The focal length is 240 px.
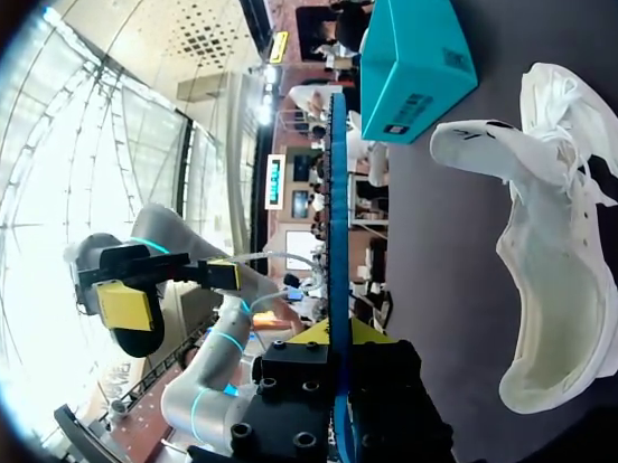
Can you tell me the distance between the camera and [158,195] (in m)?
4.611

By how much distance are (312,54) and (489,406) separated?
684.8cm

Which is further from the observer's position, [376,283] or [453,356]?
[376,283]

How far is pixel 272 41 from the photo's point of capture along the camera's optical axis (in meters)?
4.799

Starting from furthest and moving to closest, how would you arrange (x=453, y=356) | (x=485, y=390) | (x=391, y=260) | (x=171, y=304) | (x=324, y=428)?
(x=171, y=304) → (x=391, y=260) → (x=453, y=356) → (x=485, y=390) → (x=324, y=428)

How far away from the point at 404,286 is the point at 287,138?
21.549ft

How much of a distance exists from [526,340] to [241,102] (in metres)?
6.815

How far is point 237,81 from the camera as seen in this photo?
195.17 inches

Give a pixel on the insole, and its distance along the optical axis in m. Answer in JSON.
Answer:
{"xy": [336, 216], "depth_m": 0.082}

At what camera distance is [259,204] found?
7054mm

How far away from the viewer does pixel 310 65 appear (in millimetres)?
5287

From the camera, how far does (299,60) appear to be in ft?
17.082

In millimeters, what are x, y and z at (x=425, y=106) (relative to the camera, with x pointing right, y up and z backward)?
(214, 241, -362)

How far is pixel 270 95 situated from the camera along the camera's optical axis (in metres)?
5.877

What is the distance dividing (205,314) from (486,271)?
6.530 metres

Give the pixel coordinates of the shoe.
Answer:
(565,258)

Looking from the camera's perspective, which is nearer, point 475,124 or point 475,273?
point 475,124

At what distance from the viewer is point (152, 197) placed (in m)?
4.459

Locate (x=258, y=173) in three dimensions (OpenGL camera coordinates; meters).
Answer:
(-1.560, 1.718, -6.849)
